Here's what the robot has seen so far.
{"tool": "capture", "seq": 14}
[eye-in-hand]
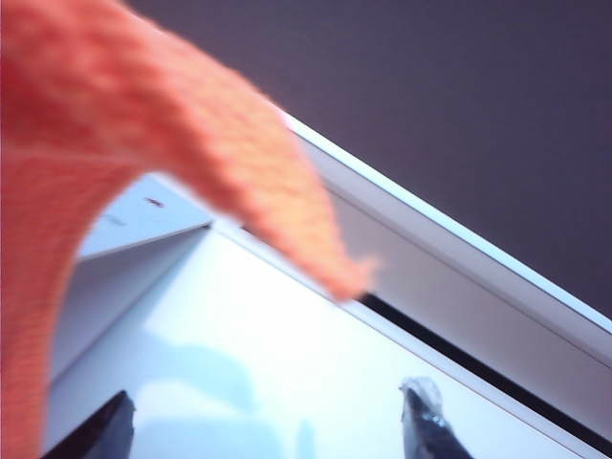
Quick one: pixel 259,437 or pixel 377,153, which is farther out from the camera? Pixel 377,153.
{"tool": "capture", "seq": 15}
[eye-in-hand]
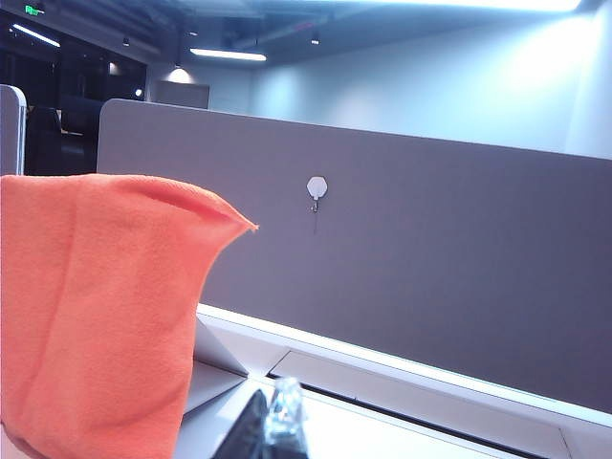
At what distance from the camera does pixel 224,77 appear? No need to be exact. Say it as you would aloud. Four hundred eleven centimetres.
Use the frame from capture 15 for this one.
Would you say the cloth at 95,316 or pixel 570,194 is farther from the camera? Pixel 570,194.
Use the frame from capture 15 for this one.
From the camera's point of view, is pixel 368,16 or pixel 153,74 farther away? Pixel 153,74.
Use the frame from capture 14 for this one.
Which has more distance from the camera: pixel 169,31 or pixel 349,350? Pixel 169,31.
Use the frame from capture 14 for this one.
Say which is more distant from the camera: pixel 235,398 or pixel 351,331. Pixel 351,331.
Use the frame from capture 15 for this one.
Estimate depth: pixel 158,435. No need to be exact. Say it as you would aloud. Thirty-four centimetres.
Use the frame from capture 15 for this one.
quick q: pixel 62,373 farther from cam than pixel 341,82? No.
